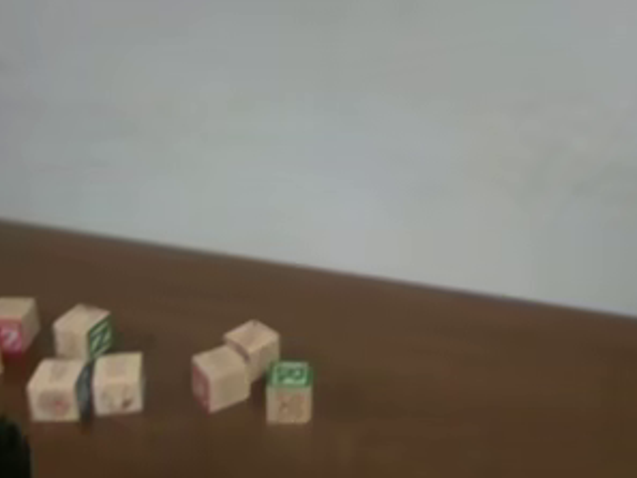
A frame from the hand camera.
Q1. How far off is the point at (502, 170) from whoever took this picture?
A1. 60.3 cm

Q2. Is the point at (181, 125) nearer than 46 cm to the camera or not? (yes/no)
A2. No

Q3. What's the 3D distance the point at (522, 112) to the point at (127, 138)?
A3. 38.0 cm

Q4. Is the point at (7, 185) farther from the camera than the point at (522, 112)? (yes/no)
A4. Yes

Q5. From where this photo was taken, how far away is the point at (221, 228)?
A5. 70.9 cm

